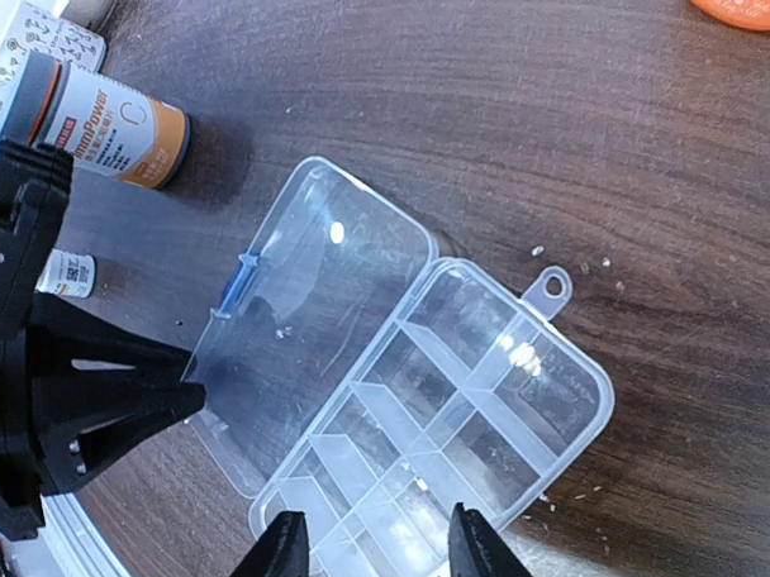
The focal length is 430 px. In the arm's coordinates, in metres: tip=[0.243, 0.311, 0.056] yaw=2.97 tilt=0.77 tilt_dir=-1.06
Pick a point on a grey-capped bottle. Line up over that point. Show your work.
Grey-capped bottle: pixel (99, 125)
Spot straight below the gripper: (443, 489)
Offset right in the image ≈ -0.147 m
Offset up in the image ≈ 0.157 m
Image right, in the arm's axes = (cos(yaw), sin(yaw)) = (cos(2.97), sin(2.97)) = (-0.985, 0.171)
Image up, in the arm's axes = (-sin(yaw), cos(yaw)) = (-0.171, -0.985)
Move = offset right × image right + offset up × image up = -0.147 × (-0.985, 0.171) + 0.157 × (-0.171, -0.985) = (0.118, -0.180) m
New position = tip + move = (0.243, 0.311) + (0.118, -0.180) = (0.361, 0.131) m
Length of the move = √(0.118² + (-0.180)²) = 0.215 m
Lined up before moving (within 0.02 m)? 0.215 ≥ 0.02, so no
